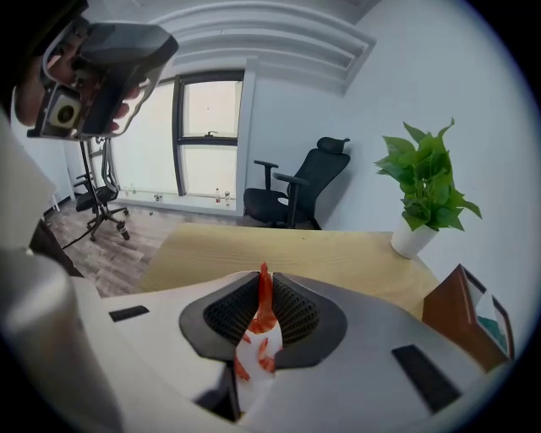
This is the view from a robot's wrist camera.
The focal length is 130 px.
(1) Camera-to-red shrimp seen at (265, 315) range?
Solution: Estimated at 9.5 cm.
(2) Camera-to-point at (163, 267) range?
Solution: Estimated at 15.6 cm.
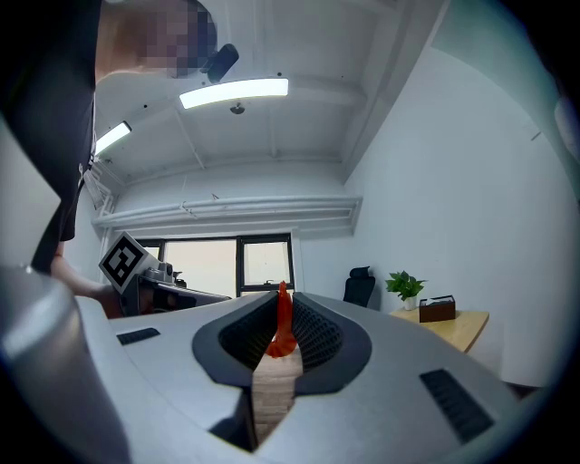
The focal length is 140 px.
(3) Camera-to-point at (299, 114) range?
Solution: Estimated at 185.2 cm.
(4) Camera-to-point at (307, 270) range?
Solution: Estimated at 203.0 cm.
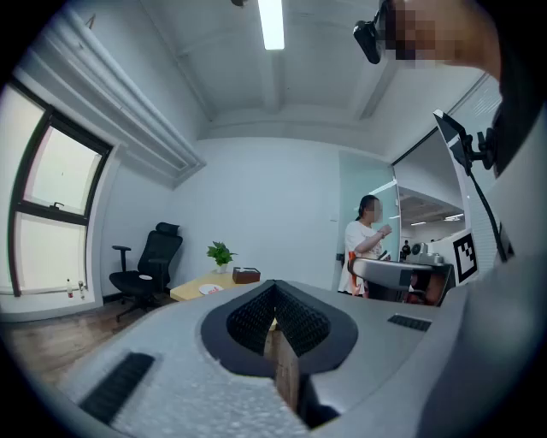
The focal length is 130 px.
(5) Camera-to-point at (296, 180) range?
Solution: Estimated at 159.4 cm.
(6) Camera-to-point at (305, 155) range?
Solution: Estimated at 164.3 cm.
